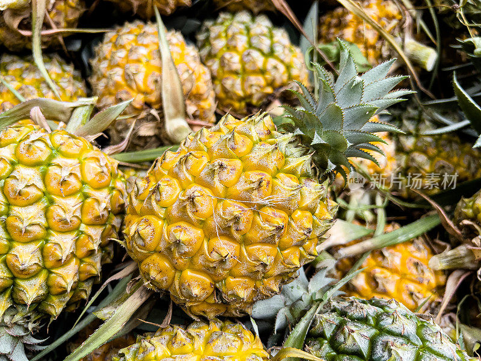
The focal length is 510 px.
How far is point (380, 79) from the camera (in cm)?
36.1
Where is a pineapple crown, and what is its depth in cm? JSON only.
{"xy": [344, 112], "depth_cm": 34.9}
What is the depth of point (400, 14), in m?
0.49
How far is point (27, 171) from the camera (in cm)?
32.1
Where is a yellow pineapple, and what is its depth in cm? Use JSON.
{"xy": [249, 198], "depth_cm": 30.6}
